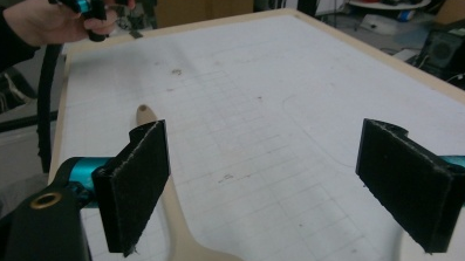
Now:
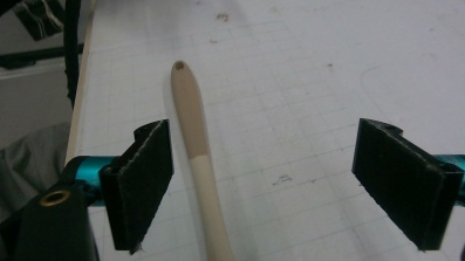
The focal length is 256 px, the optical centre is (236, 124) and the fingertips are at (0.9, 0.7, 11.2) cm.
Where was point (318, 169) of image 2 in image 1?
[252, 167]
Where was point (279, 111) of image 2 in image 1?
[222, 133]
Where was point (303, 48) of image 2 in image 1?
[240, 88]
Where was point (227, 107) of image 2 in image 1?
[182, 134]
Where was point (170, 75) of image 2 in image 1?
[135, 116]
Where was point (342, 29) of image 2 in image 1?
[268, 73]
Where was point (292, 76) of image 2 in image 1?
[231, 108]
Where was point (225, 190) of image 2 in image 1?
[182, 190]
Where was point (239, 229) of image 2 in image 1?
[195, 215]
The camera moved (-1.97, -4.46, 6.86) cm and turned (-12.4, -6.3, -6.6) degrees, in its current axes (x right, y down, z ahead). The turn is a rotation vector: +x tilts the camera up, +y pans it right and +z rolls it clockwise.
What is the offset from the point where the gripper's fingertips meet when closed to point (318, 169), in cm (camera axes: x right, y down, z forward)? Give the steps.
Same point in image 1: (252, 167)
Lens distortion: small
Without the rotation = (252, 167) rotated by (12.4, 6.3, 6.6) degrees = (278, 115)
Shift in y = 115 - 169 = -54 px
Pixels from centre = 115 - 124 = -9 px
Depth = (focal length · move down - pixels from centre · move ahead) / shift = (256 · (-4.46) - (-9) · 6.86) / (-54) = (-1141.76 - (-61.74)) / (-54) = -1080.02 / (-54) = 20.0 cm
Right of the camera = (x - centre x) · depth / focal length = (318 - 236) · 20.0 / 256 = 6.4 cm
Down from the camera = (y - centre y) · depth / focal length = (169 - 124) · 20.0 / 256 = 3.5 cm
Offset = (right, down, depth) - fingertips = (6.4, 3.5, 20.0) - (0.9, 0.7, 11.2) = (5.5, 2.8, 8.8) cm
Would the fingertips close on that exact spot? no
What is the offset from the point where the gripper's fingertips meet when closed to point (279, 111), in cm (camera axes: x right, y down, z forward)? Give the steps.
Same point in image 1: (222, 133)
Lens distortion: small
Without the rotation = (222, 133) rotated by (12.4, 6.3, 6.6) degrees = (253, 77)
Shift in y = 77 - 111 = -34 px
Pixels from centre = 77 - 124 = -47 px
Depth = (focal length · move down - pixels from centre · move ahead) / shift = (256 · (-4.46) - (-47) · 6.86) / (-34) = (-1141.76 - (-322.42)) / (-34) = -819.34 / (-34) = 24.1 cm
Right of the camera = (x - centre x) · depth / focal length = (279 - 236) · 24.1 / 256 = 4.0 cm
Down from the camera = (y - centre y) · depth / focal length = (111 - 124) · 24.1 / 256 = -1.2 cm
Offset = (right, down, depth) - fingertips = (4.0, -1.2, 24.1) - (0.9, 0.7, 11.2) = (3.1, -1.9, 12.9) cm
Would the fingertips close on that exact spot? no
